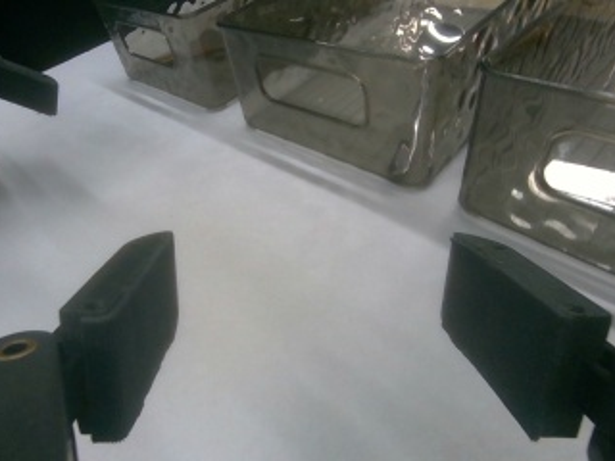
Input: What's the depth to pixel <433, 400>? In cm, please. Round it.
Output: 16 cm
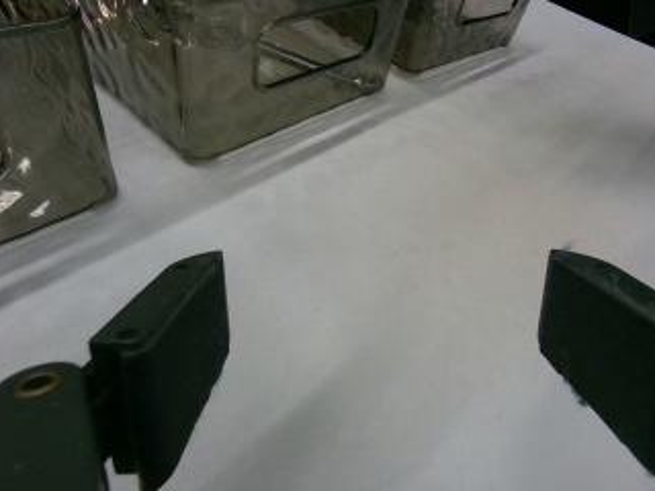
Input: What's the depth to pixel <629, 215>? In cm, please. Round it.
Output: 24 cm
